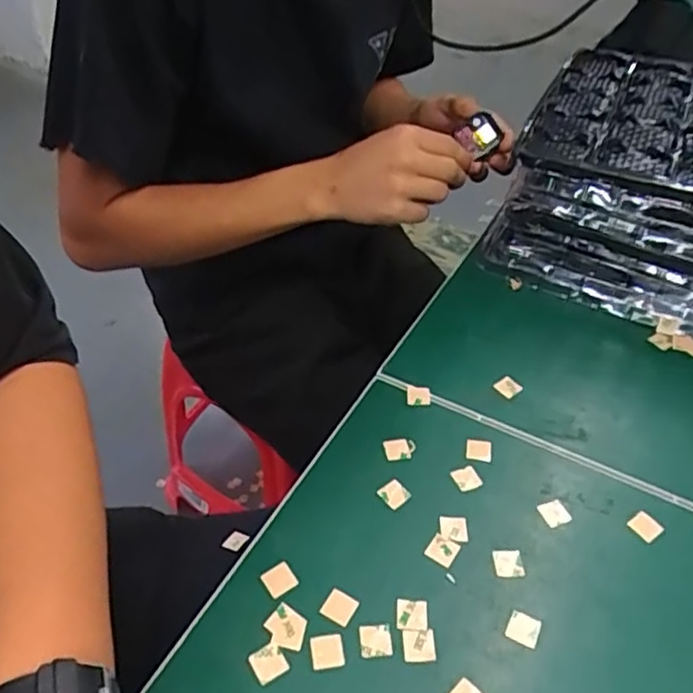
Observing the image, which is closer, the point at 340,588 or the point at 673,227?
the point at 340,588

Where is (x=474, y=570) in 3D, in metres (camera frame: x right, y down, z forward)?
(0.070, 0.123, 0.358)

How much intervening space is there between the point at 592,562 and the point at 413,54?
0.630 metres

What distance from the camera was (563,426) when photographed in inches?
17.08

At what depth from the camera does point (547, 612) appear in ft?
1.122

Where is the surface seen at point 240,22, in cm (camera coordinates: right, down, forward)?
(-9.8, -29.9, 59.9)

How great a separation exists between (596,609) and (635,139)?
35.3 cm

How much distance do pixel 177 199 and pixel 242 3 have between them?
0.184 meters

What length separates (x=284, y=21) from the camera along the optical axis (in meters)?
0.594

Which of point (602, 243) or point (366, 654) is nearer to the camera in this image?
point (366, 654)

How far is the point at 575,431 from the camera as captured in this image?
433mm

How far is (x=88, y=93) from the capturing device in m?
0.531

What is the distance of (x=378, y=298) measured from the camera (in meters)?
0.802

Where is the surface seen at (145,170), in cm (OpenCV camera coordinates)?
(-19.0, -16.6, 61.3)

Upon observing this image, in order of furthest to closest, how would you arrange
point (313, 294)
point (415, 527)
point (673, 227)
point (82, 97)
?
point (313, 294) → point (82, 97) → point (673, 227) → point (415, 527)

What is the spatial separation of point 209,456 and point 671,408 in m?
1.260

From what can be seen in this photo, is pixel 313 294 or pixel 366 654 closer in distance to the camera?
pixel 366 654

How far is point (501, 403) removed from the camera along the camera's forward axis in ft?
1.473

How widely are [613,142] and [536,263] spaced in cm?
10.5

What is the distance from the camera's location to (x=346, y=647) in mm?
327

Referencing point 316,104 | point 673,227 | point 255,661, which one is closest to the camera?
point 255,661

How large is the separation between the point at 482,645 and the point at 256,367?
1.527 ft

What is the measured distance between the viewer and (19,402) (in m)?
0.339
